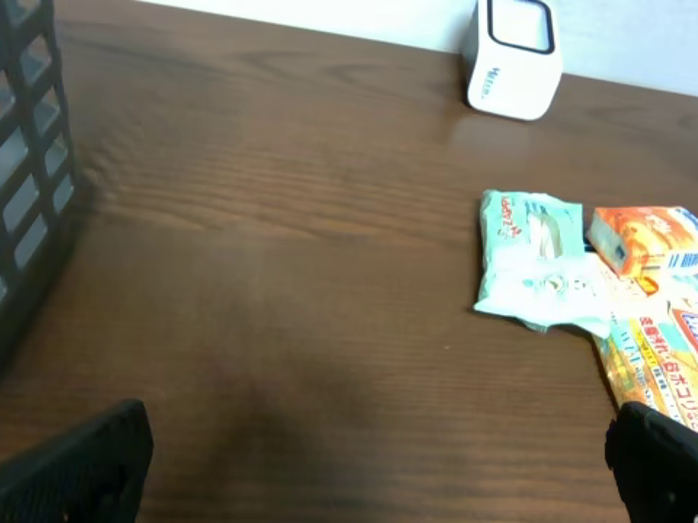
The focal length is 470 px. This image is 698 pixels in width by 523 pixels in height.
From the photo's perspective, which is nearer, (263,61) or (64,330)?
(64,330)

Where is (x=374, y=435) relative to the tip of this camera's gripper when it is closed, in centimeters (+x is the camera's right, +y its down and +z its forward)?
(0.8, 5.3, 13.9)

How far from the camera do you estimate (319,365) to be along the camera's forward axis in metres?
0.256

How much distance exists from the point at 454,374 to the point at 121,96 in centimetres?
33.7

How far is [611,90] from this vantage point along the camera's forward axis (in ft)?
1.960

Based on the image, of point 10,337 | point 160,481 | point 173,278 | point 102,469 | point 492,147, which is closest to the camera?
point 102,469

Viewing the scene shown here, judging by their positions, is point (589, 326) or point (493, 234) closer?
point (589, 326)

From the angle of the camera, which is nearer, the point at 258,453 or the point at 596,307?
the point at 258,453

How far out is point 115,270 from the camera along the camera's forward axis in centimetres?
27.5

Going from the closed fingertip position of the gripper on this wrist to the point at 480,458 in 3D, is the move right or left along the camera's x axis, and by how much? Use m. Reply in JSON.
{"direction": "right", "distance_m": 0.062}

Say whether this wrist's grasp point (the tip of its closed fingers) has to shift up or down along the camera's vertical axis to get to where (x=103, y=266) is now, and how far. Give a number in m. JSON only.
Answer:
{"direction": "up", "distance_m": 0.031}

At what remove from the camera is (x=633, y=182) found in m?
0.449

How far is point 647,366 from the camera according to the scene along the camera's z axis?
255 millimetres

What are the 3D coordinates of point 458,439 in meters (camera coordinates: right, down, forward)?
(0.057, 0.092, 0.239)

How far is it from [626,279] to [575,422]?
0.107 metres

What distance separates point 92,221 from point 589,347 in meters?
0.322

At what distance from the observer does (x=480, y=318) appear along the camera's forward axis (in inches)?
11.68

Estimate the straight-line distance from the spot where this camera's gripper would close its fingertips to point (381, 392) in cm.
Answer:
16.0

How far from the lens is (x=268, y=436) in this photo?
22.5 cm

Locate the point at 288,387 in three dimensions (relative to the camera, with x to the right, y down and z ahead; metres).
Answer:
(-0.031, 0.065, 0.244)

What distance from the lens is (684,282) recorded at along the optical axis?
30.5 centimetres

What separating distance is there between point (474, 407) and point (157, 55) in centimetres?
41.2

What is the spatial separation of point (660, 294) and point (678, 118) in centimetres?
41.5

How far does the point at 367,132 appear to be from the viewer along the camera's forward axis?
41.9 centimetres

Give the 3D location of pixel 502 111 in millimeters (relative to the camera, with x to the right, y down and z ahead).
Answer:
(158, -155, 477)

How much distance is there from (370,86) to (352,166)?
14.3 centimetres

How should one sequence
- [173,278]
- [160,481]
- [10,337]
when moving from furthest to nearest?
1. [173,278]
2. [10,337]
3. [160,481]
